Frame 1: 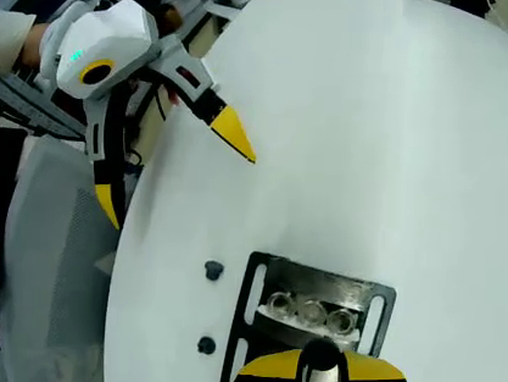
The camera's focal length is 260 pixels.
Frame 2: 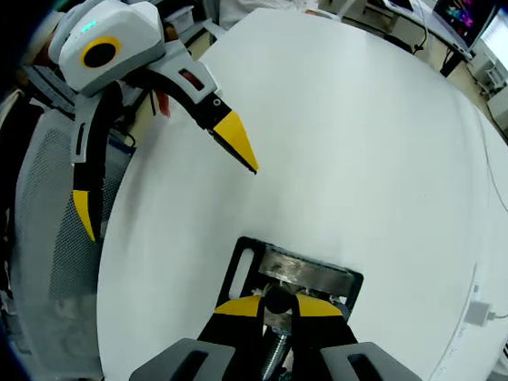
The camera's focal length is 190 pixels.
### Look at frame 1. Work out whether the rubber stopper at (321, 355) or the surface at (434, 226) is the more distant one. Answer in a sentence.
Seen from the camera, of the rubber stopper at (321, 355) and the surface at (434, 226) the further one is the surface at (434, 226).

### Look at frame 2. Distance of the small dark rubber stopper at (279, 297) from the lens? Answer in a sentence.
The camera sees the small dark rubber stopper at (279, 297) at a depth of 11.0 cm.

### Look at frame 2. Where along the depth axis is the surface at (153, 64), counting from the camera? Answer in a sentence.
From the lens, the surface at (153, 64) is about 11.1 cm away.

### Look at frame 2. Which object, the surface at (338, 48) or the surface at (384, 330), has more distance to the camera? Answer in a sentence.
Between the surface at (338, 48) and the surface at (384, 330), the greater distance from the camera belongs to the surface at (338, 48).

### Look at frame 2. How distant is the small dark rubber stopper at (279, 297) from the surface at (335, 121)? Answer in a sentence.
In the real scene, the surface at (335, 121) and the small dark rubber stopper at (279, 297) are separated by 20.4 cm, point to point.

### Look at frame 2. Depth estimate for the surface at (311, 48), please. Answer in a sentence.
The distance from the camera to the surface at (311, 48) is 25.8 cm.

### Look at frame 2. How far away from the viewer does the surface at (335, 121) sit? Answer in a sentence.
Looking through the camera, the surface at (335, 121) is about 21.3 cm away.

